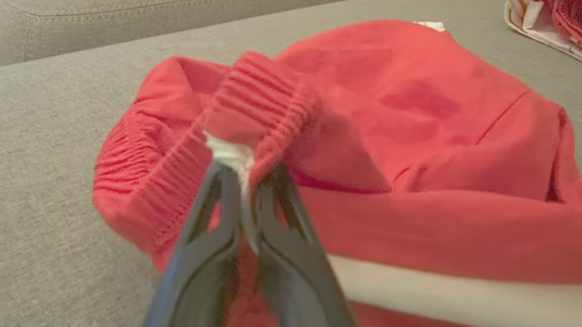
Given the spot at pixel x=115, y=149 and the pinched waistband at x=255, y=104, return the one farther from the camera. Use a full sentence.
Between the pinched waistband at x=255, y=104 and the spot at pixel x=115, y=149, the one that lies farther from the camera is the spot at pixel x=115, y=149.

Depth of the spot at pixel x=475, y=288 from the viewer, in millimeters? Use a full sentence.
The spot at pixel x=475, y=288 sits 126 millimeters from the camera.

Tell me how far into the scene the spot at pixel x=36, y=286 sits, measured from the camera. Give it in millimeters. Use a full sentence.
The spot at pixel x=36, y=286 sits 152 millimeters from the camera.

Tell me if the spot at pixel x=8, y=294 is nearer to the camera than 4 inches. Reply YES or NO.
NO

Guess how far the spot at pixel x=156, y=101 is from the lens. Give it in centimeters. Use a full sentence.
In this image, the depth of the spot at pixel x=156, y=101 is roughly 16.2 centimeters.

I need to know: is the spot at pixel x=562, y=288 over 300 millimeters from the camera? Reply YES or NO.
NO

